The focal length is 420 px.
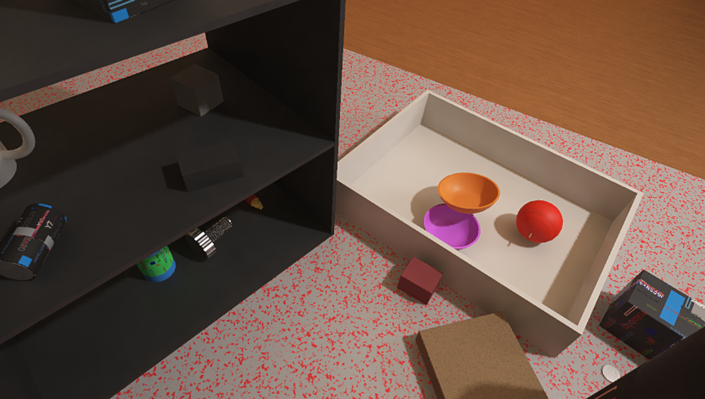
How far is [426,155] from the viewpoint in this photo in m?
0.788

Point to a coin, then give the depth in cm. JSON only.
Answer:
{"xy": [610, 373], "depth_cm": 53.8}

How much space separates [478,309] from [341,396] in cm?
22.4

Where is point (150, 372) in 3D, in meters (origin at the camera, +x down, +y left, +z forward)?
(0.210, 0.244, 0.506)

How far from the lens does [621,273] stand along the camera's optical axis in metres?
0.644

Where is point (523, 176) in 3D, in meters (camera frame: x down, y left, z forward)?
(-0.042, -0.313, 0.767)

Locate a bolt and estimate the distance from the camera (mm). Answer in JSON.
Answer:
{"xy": [206, 238], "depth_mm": 579}

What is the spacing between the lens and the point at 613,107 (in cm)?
210.7

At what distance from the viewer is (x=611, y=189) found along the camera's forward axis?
0.677m

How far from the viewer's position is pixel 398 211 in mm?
693

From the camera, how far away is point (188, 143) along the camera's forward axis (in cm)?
49.0

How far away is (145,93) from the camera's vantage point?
547 millimetres

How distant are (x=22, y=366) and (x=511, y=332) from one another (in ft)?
1.931

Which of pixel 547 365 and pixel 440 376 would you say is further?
pixel 547 365

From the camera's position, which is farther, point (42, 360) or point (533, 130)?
point (533, 130)

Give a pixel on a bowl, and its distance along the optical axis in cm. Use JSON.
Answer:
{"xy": [452, 226], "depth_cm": 67.4}

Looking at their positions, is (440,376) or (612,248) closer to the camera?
(440,376)

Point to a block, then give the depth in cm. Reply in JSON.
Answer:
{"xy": [420, 280], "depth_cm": 57.2}

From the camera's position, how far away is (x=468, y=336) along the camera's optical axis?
0.533 metres

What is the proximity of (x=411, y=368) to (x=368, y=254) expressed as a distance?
6.93 inches

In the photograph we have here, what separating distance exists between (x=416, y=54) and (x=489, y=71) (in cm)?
40.8
